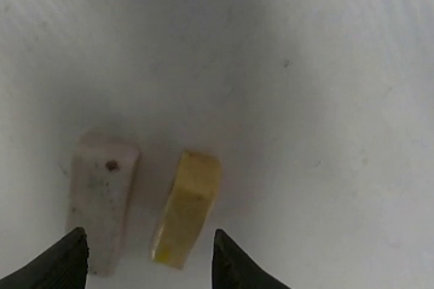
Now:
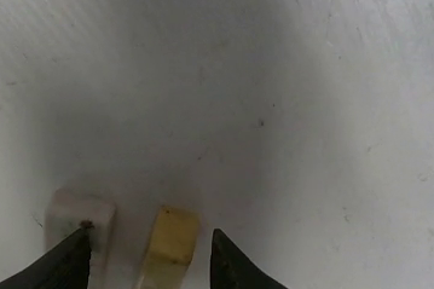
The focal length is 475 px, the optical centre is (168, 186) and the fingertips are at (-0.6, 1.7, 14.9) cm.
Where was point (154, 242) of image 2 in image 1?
[178, 182]
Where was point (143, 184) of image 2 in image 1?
[168, 126]
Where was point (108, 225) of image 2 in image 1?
[132, 168]
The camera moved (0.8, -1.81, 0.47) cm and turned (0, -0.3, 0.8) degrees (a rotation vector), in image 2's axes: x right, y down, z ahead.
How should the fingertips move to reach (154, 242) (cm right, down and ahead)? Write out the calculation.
Same point in image 1: (178, 182)
Lens distortion: small
Without the rotation = (178, 182) rotated by (0, 0.3, -0.8) degrees = (180, 182)
Shift in y = 182 - 242 = -60 px
Pixels from centre = 182 - 186 = -4 px
Depth = (focal length × move down - pixels from centre × move ahead) / shift = (475 × (-1.81) - (-4) × 0.47) / (-60) = (-859.75 - (-1.88)) / (-60) = -857.87 / (-60) = 14.3 cm
Right of the camera = (x - centre x) × depth / focal length = (154 - 168) × 14.3 / 475 = -0.4 cm
Down from the camera = (y - centre y) × depth / focal length = (242 - 186) × 14.3 / 475 = 1.7 cm
From the fingertips = (right, down, depth) - fingertips = (-0.4, 1.7, 14.3) - (-0.6, 1.7, 14.9) = (0.2, 0.0, -0.6) cm
Between the fingers? yes
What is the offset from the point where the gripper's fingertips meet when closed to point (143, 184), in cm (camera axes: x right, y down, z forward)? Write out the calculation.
Same point in image 1: (168, 126)
Lens distortion: small
Without the rotation = (168, 126) rotated by (0, 0.3, -0.8) degrees = (170, 126)
Shift in y = 126 - 184 = -58 px
Pixels from centre = 126 - 186 = -60 px
Depth = (focal length × move down - pixels from centre × move ahead) / shift = (475 × (-1.81) - (-60) × 0.47) / (-58) = (-859.75 - (-28.2)) / (-58) = -831.55 / (-58) = 14.3 cm
Right of the camera = (x - centre x) × depth / focal length = (143 - 168) × 14.3 / 475 = -0.8 cm
Down from the camera = (y - centre y) × depth / focal length = (184 - 186) × 14.3 / 475 = -0.1 cm
From the fingertips = (right, down, depth) - fingertips = (-0.8, -0.1, 14.3) - (-0.6, 1.7, 14.9) = (-0.2, -1.8, -0.6) cm
Between the fingers? maybe
